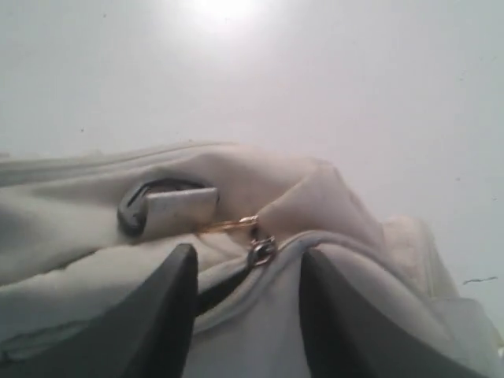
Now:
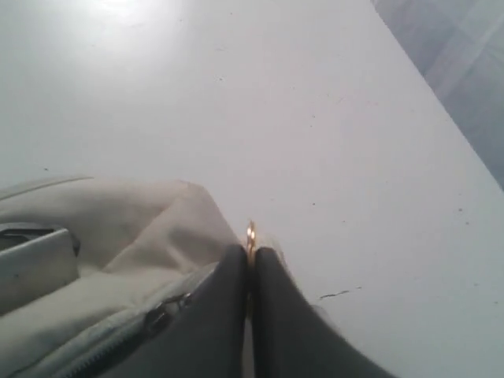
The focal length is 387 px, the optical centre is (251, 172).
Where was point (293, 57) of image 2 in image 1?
[427, 11]
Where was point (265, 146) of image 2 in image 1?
[397, 111]
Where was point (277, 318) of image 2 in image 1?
on the gripper
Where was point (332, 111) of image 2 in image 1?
[476, 71]
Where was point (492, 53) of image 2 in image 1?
out of view
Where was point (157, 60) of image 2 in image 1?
[280, 24]
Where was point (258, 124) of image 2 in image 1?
[388, 88]
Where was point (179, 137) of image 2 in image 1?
[304, 103]
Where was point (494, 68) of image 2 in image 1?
out of view
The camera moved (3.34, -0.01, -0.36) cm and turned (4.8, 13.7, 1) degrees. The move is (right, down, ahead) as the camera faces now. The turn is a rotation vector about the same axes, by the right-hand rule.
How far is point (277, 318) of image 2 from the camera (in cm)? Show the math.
Same point in image 1: it moves with the camera, so can't triangulate
Depth by eye ~ 7.9 cm
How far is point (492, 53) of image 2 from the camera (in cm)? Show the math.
Same point in image 1: out of view, so can't triangulate
Depth by eye ~ 52.5 cm
